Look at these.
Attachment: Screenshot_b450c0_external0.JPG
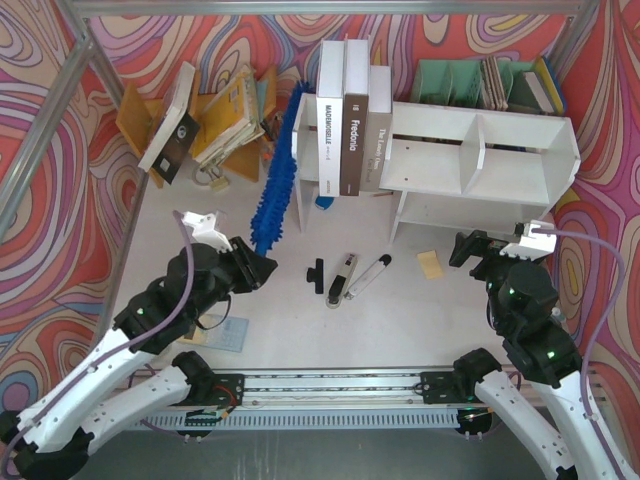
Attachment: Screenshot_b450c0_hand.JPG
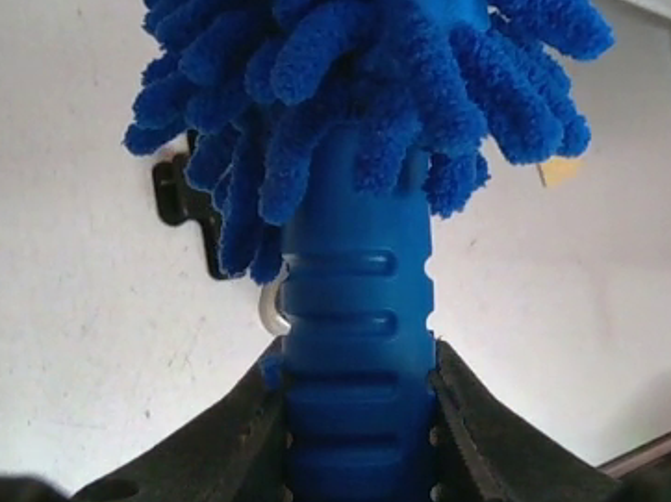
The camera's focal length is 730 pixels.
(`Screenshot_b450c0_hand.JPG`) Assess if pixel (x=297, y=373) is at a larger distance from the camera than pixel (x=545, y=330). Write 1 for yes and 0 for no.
0

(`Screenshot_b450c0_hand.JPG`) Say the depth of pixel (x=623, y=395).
58.5 centimeters

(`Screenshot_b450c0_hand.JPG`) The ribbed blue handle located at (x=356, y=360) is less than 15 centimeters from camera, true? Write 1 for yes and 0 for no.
1

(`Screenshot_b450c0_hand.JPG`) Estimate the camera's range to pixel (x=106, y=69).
39.5 centimeters

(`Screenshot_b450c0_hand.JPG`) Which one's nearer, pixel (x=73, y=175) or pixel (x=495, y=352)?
pixel (x=73, y=175)

